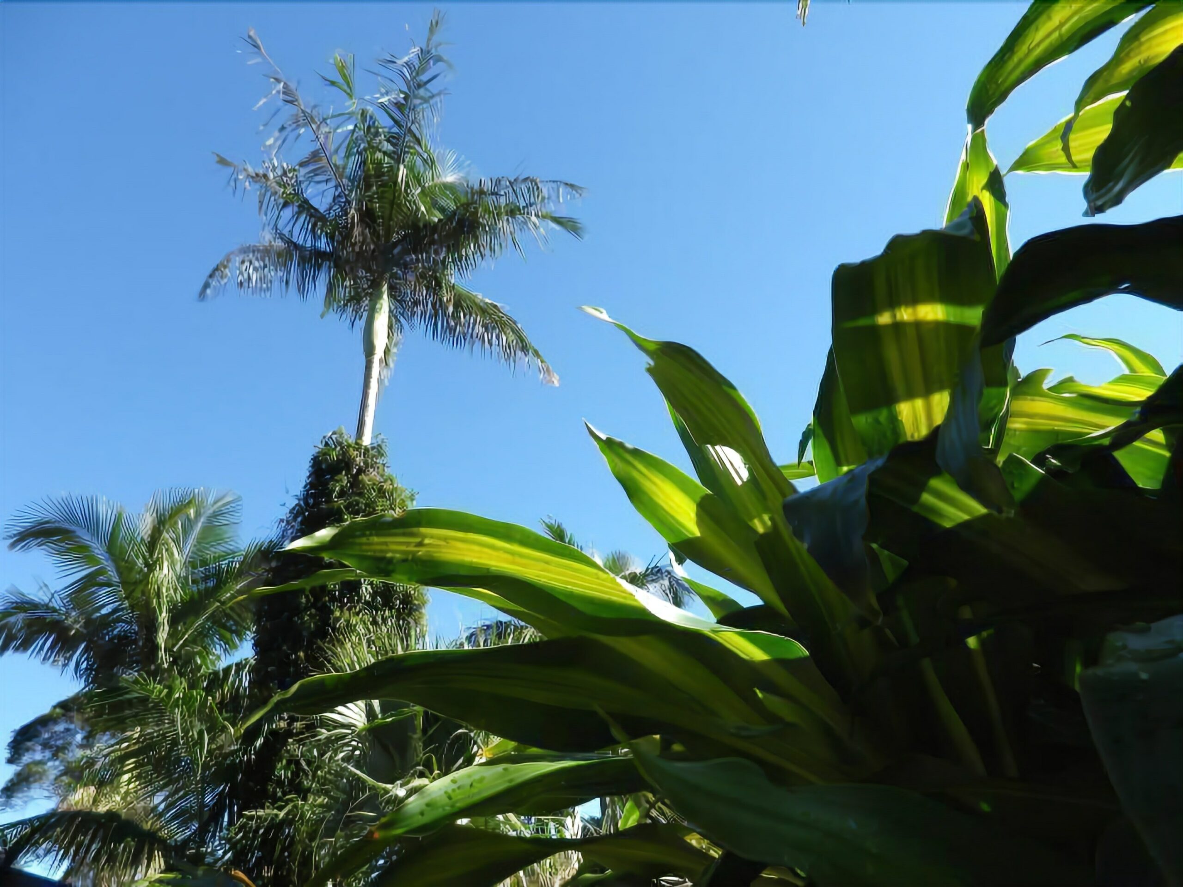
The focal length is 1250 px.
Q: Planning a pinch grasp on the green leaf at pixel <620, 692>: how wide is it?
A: About 9.3 centimeters
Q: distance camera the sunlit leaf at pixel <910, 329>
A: About 110.2 centimeters
